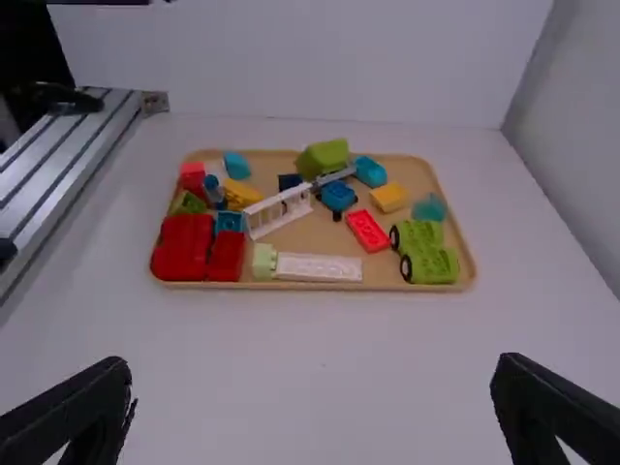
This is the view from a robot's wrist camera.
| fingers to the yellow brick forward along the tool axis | 41.7 cm |
